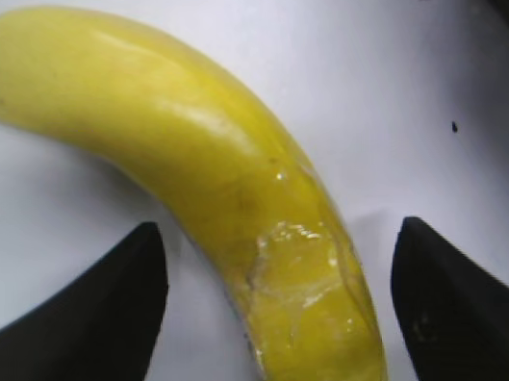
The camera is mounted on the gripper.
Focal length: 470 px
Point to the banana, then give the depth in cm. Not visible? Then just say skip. (209, 171), 10.0cm
